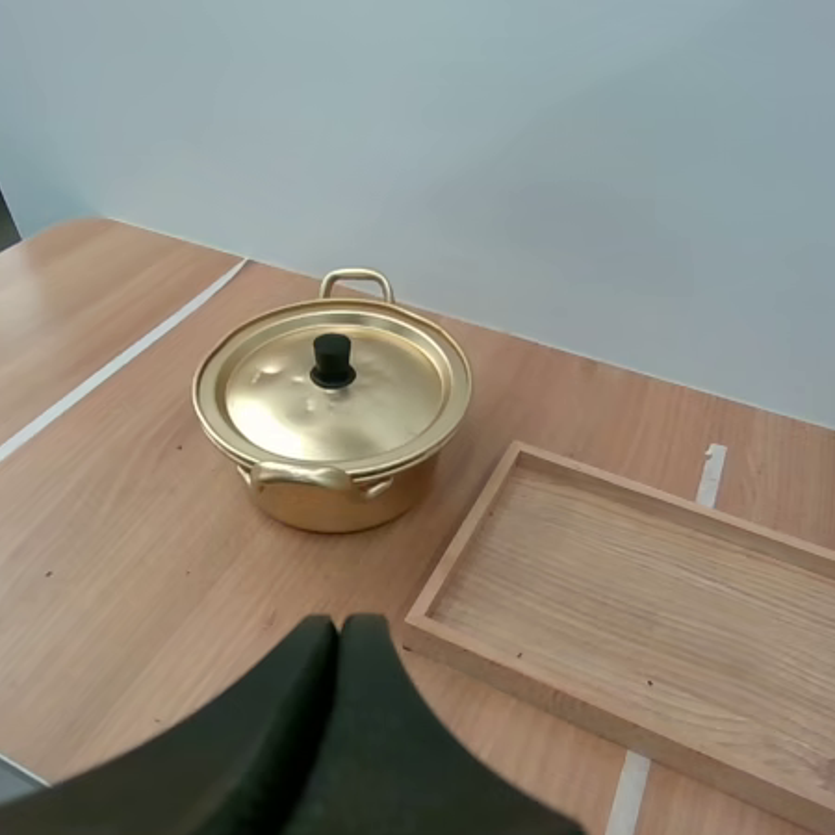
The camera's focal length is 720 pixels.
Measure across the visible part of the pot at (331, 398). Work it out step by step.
Real span ≈ 16.4 cm
Edges: (276, 310), (414, 506)
Span in the image = √((414 − 276)² + (506 − 310)²) = 240 px
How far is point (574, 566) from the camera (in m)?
0.425
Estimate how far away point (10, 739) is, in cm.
34.9
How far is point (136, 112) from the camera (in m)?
0.631
